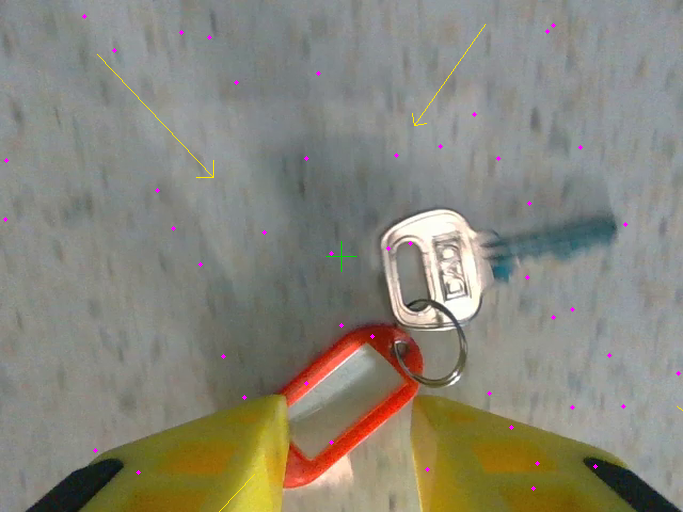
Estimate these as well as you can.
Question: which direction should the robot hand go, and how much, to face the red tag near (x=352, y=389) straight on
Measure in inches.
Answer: 0.0 inches right, 0.1 inches up

